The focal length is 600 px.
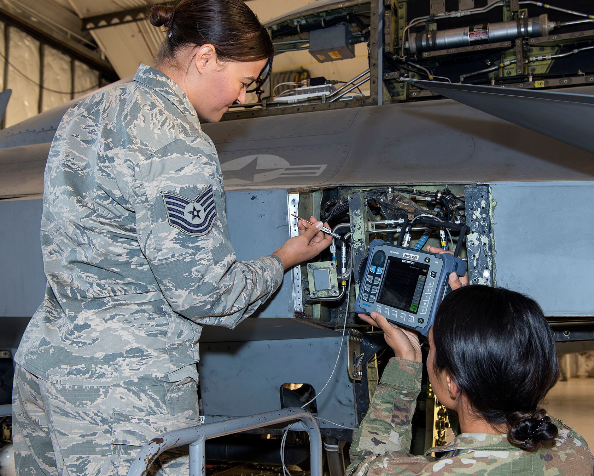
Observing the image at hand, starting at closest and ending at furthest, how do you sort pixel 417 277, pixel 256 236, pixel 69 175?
pixel 69 175 < pixel 417 277 < pixel 256 236

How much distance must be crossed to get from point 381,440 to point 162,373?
590 mm

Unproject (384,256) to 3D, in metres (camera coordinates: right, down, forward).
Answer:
(0.30, 0.06, 2.01)

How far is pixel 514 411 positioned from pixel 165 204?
3.07 ft

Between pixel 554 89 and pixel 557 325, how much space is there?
4.34ft

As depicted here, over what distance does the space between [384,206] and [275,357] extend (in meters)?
0.95

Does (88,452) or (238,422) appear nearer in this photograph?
(88,452)

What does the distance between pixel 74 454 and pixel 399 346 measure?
3.05 ft

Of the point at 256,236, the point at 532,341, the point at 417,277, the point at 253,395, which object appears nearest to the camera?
the point at 532,341

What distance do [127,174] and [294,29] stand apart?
8.49ft

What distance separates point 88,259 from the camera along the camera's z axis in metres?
1.53

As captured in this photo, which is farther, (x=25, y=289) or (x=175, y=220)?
(x=25, y=289)

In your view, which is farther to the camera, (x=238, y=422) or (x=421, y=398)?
(x=421, y=398)

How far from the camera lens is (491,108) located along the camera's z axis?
6.73 feet

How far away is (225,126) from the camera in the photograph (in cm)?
357

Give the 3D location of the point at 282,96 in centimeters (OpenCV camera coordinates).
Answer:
(-9, -87, 369)

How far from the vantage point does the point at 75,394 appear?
4.89ft

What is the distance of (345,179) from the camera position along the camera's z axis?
91.5 inches

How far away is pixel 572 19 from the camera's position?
3.25m

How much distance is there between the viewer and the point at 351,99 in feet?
11.4

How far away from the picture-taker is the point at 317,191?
89.9 inches

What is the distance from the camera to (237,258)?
221cm

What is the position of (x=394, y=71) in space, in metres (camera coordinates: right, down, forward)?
(0.59, -1.00, 3.58)
